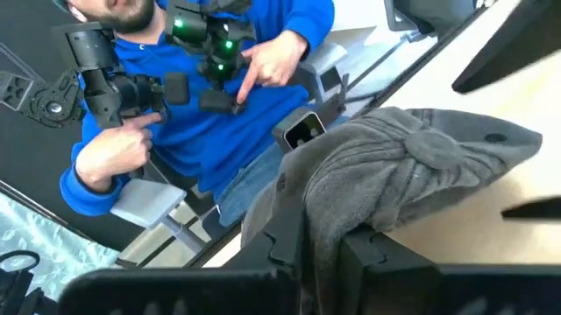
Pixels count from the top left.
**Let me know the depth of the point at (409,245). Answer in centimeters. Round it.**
The point at (409,245) is at a depth of 19 cm.

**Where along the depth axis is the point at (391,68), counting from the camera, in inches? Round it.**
In this image, the depth of the point at (391,68) is roughly 82 in.

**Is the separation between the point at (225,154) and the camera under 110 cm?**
yes

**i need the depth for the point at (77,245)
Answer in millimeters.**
In camera coordinates, the point at (77,245) has a depth of 1744 mm.

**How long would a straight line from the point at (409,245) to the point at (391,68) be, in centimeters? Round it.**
The vector from the point at (409,245) to the point at (391,68) has a length of 215 cm.

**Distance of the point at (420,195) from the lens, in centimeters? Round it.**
The point at (420,195) appears at a camera distance of 9 cm.

